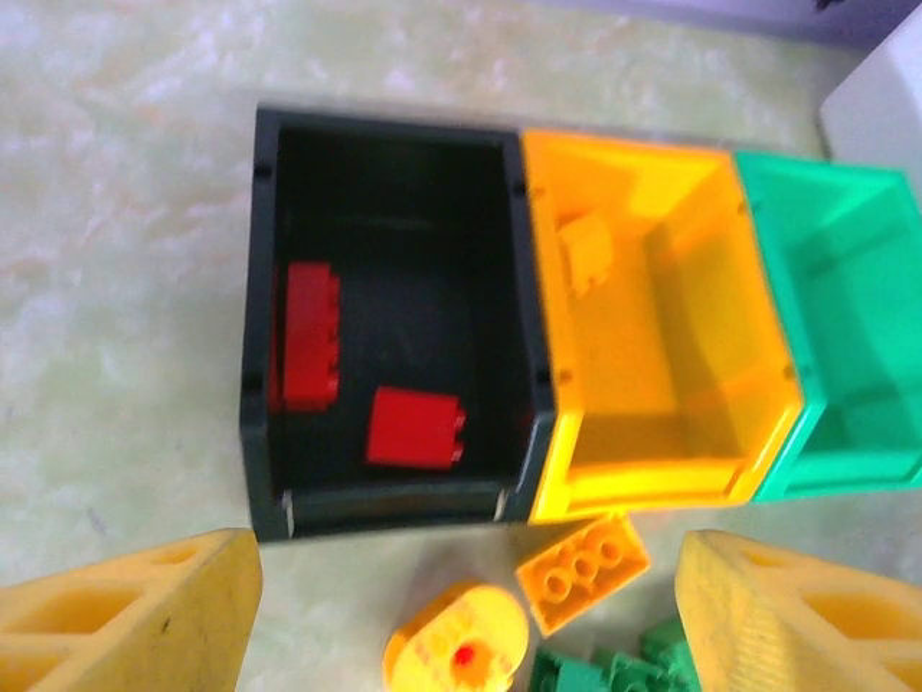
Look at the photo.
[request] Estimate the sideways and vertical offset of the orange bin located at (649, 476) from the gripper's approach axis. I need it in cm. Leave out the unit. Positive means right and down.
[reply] [8.5, 11.2]
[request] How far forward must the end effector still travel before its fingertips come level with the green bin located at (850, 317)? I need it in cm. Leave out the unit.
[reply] 25.4
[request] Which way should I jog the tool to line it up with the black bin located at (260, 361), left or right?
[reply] left
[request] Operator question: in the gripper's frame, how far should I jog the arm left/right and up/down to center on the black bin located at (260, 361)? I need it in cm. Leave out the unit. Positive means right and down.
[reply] [-7.7, 3.4]
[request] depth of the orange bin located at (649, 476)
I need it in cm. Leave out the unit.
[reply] 26.8
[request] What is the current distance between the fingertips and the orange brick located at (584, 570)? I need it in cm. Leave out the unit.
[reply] 20.3
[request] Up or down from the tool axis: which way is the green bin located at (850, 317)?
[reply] down
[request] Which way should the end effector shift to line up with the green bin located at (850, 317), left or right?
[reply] right
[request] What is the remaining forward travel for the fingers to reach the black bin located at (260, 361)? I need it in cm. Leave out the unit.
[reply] 10.8
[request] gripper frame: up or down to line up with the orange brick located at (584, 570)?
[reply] down
